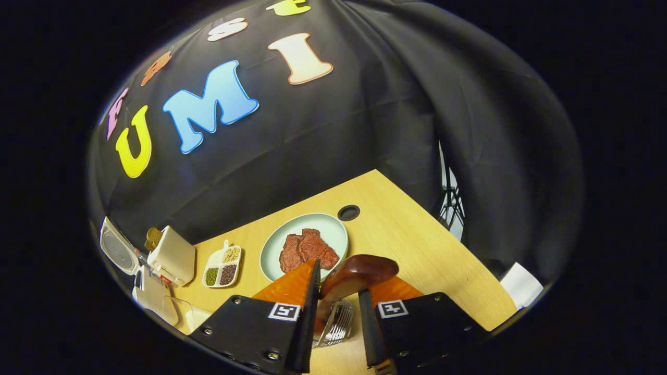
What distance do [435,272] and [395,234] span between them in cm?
11.5

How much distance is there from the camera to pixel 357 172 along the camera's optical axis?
2.013ft

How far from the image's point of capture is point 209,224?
55.4 centimetres

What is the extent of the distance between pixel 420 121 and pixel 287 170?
48.3cm

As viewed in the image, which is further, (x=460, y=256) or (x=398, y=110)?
(x=398, y=110)

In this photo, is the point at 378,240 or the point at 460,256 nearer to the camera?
the point at 460,256

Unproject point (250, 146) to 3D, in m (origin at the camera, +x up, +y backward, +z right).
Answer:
(0.164, -0.477, -0.272)

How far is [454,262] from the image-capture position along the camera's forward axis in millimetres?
187

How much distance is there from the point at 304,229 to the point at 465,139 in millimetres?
494

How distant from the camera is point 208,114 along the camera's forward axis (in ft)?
1.26

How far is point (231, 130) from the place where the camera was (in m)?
0.43

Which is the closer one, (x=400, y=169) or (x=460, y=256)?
(x=460, y=256)

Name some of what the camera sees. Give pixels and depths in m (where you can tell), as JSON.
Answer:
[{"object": "wooden spoon", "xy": [359, 271], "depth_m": 0.072}, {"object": "wire chopstick holder", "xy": [336, 325]}, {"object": "plate", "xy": [276, 245], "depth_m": 0.364}]

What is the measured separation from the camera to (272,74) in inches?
15.04

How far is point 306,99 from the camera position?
45.2 cm

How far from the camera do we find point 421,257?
0.733 feet

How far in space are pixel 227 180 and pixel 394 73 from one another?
705 millimetres

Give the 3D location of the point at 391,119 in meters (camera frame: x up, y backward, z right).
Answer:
(0.272, -0.496, 0.192)
